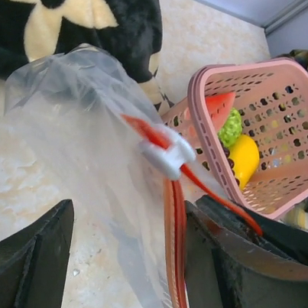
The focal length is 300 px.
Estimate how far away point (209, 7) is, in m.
0.70
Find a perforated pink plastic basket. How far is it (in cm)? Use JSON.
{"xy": [303, 101], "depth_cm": 48.6}
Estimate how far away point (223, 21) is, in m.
0.71
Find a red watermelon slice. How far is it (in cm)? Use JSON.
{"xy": [219, 107], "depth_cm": 45.7}
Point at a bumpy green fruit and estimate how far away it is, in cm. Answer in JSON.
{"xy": [229, 128], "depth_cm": 49.9}
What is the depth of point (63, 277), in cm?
12.6
